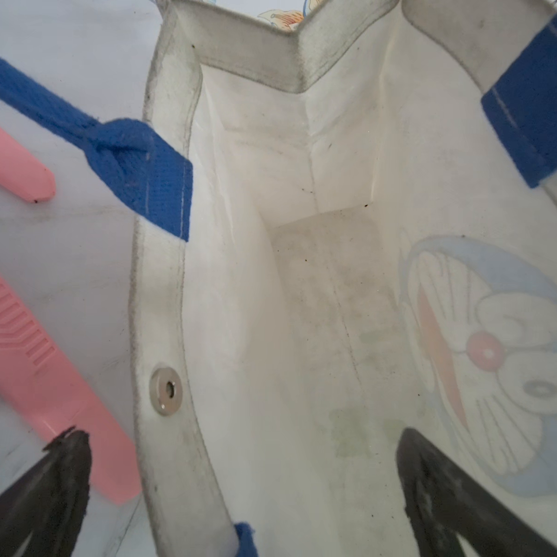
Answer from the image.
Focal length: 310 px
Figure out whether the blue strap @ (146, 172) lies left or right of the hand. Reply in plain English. Measured against the claw, the blue strap @ (146, 172) lies left.
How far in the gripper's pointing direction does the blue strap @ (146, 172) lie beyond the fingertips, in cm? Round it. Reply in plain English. The fingertips would draw even with the blue strap @ (146, 172) after a forward move of 5 centimeters.
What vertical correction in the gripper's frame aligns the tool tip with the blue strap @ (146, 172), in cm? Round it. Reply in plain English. The up/down offset of the blue strap @ (146, 172) from the tool axis, in the gripper's frame, is 7 centimeters up.
